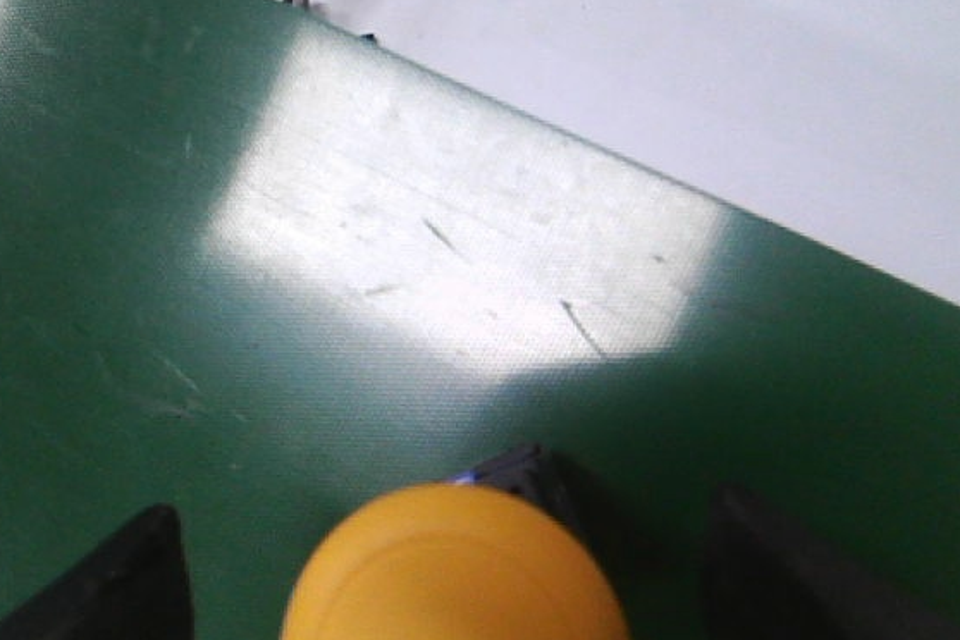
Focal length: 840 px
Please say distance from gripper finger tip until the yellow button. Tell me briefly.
roughly 1.0 inches
